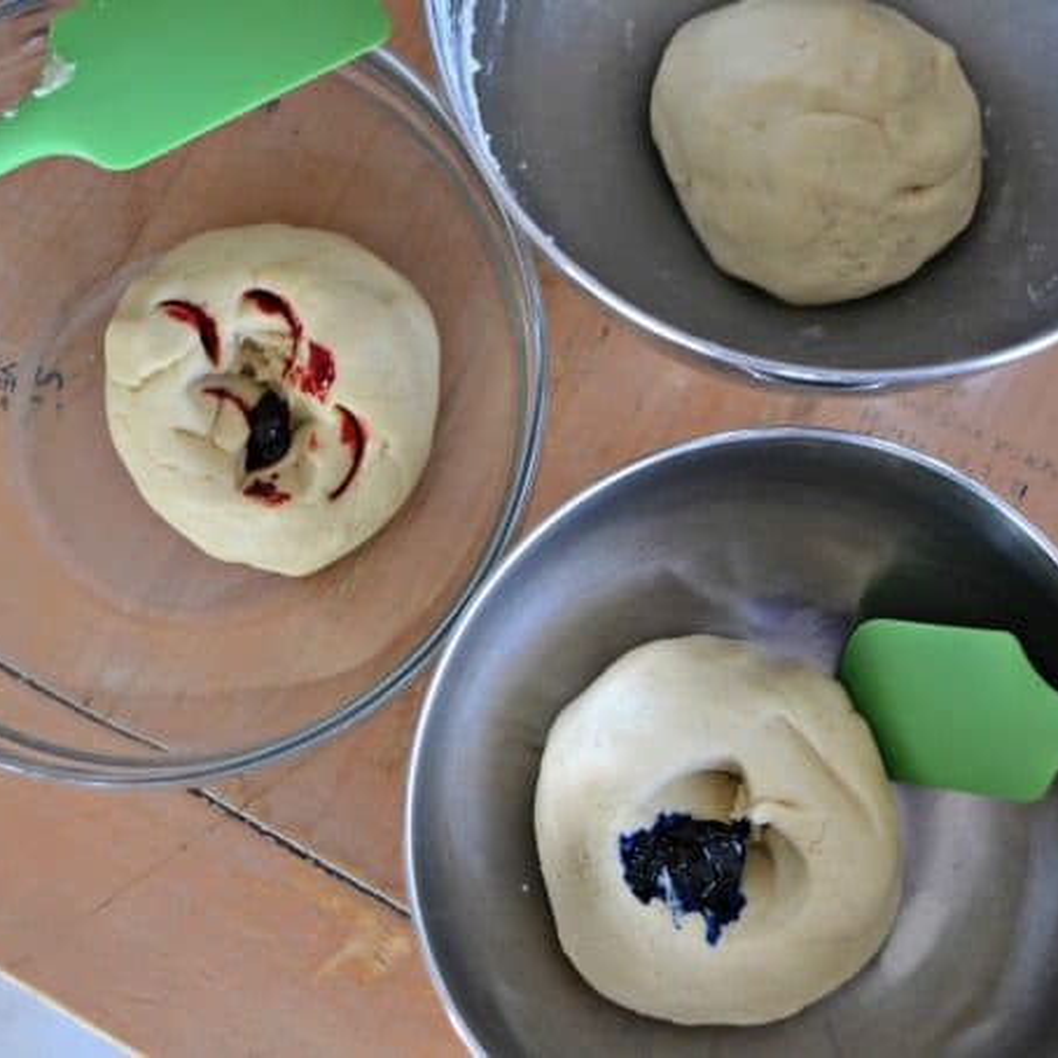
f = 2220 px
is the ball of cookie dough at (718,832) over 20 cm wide no
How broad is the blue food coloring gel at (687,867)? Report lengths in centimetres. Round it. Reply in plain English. A gripper closing on the blue food coloring gel at (687,867) needs an opening of about 4 cm.
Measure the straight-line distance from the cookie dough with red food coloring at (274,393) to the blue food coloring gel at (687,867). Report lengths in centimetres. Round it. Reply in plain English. Measured in 3D, the distance from the cookie dough with red food coloring at (274,393) to the blue food coloring gel at (687,867) is 21 cm.
